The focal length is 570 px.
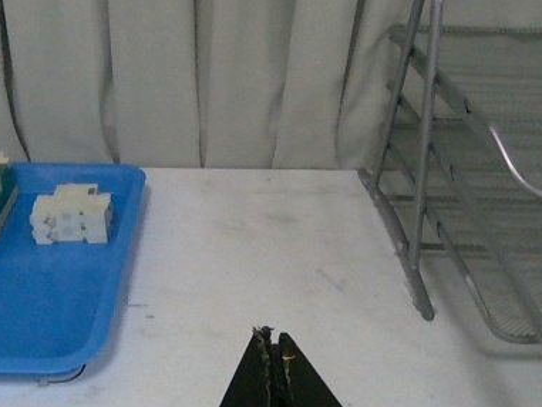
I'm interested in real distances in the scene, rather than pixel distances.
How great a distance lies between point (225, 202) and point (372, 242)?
17.4 cm

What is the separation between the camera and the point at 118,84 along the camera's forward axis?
0.648 metres

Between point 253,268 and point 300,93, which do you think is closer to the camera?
point 253,268

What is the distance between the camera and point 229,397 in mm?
79

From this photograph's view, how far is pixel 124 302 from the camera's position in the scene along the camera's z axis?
50.1 centimetres

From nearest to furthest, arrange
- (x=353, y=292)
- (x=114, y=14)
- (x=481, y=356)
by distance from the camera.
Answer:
(x=481, y=356) < (x=353, y=292) < (x=114, y=14)

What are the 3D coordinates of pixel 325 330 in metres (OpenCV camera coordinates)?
(0.045, 0.108, 0.489)

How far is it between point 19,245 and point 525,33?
0.594 metres

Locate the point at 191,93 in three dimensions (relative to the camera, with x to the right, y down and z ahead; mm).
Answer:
(-94, -129, 664)

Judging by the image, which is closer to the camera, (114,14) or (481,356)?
(481,356)

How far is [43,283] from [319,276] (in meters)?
0.263

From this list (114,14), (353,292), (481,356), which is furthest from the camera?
(114,14)

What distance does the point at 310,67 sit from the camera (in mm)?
651

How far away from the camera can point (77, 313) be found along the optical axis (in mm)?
480

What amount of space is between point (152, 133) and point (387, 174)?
0.995 feet

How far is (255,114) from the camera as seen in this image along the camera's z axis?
69.2 centimetres

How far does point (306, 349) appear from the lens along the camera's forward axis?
468 mm

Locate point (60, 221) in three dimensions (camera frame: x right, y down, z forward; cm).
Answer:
(-21.3, 1.8, 55.6)

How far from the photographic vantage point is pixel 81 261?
548 mm

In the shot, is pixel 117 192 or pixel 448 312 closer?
pixel 448 312

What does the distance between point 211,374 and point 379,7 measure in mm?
426

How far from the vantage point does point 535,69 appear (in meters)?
0.683

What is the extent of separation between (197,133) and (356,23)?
224 millimetres
